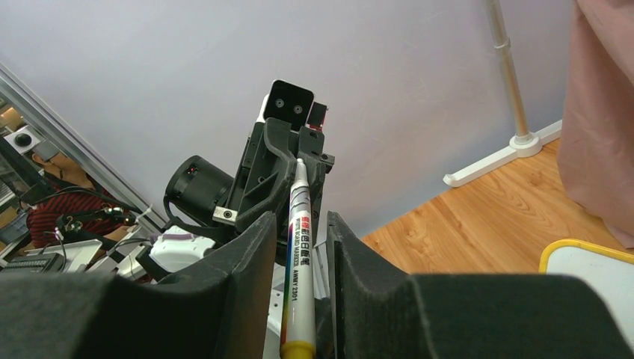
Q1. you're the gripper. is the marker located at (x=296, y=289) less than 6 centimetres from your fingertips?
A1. yes

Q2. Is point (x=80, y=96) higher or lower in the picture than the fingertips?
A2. higher

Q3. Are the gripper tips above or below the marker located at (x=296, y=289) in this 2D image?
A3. above

